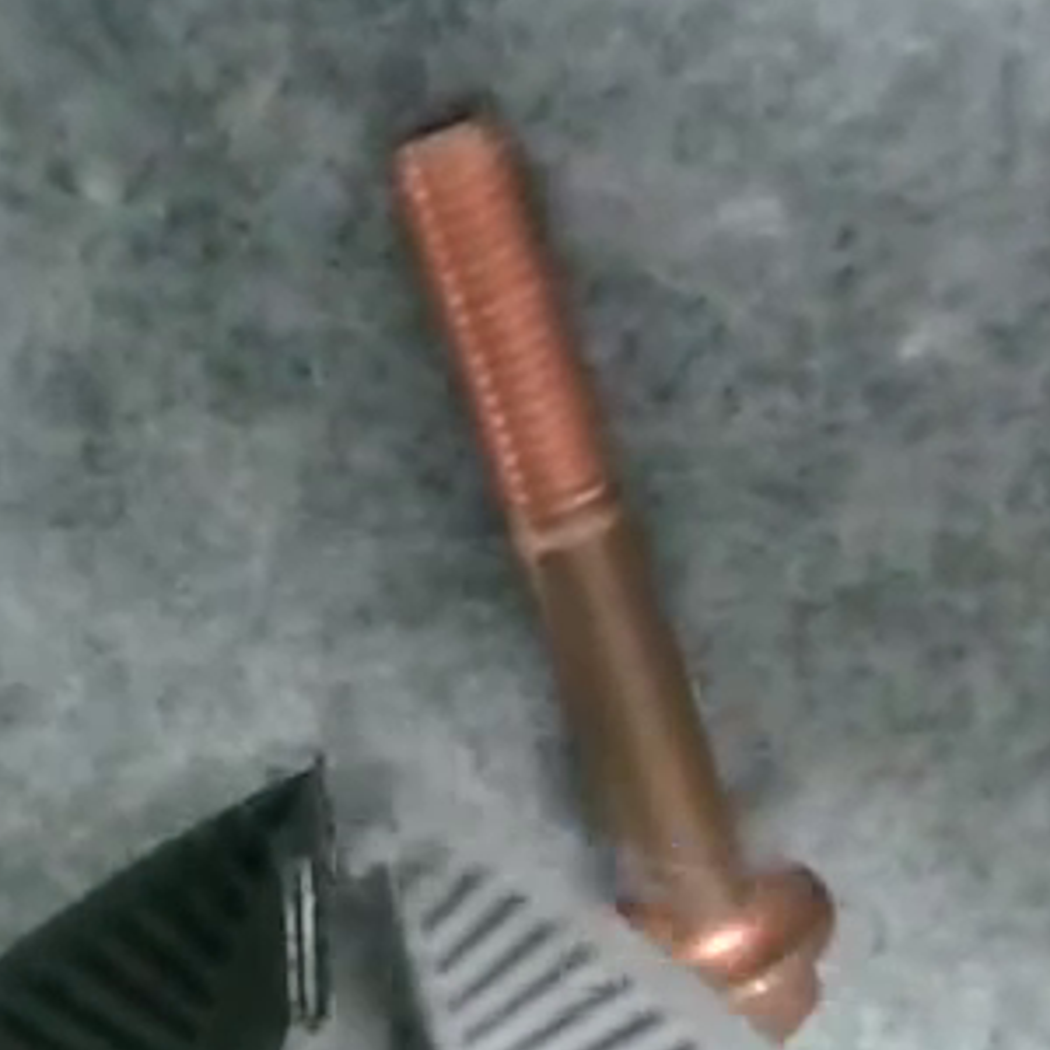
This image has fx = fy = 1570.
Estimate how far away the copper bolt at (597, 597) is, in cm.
13.8
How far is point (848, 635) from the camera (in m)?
0.138
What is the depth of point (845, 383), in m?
0.129
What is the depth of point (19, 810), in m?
0.153
